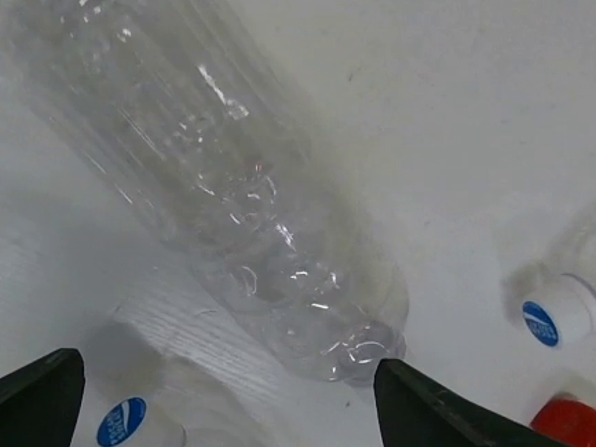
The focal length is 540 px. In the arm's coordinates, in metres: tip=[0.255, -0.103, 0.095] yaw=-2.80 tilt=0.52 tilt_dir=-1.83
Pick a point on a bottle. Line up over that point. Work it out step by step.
Bottle: pixel (142, 68)
Going straight down, the gripper lands at: (169, 255)
Error right in the picture ≈ -0.005 m
Error up in the picture ≈ 0.073 m
Picture right, in the arm's axes = (cos(yaw), sin(yaw)) = (cos(-2.80), sin(-2.80)) = (-0.942, -0.335)
Picture up, in the arm's axes = (-sin(yaw), cos(yaw)) = (0.335, -0.942)
Move = error right × picture right + error up × picture up = -0.005 × (-0.942, -0.335) + 0.073 × (0.335, -0.942) = (0.029, -0.067) m
Target = tip + move = (0.255, -0.103) + (0.029, -0.067) = (0.284, -0.170) m
Length of the move = √(0.029² + (-0.067)²) = 0.073 m
Already lined up (within 0.02 m)? 0.073 ≥ 0.02, so no
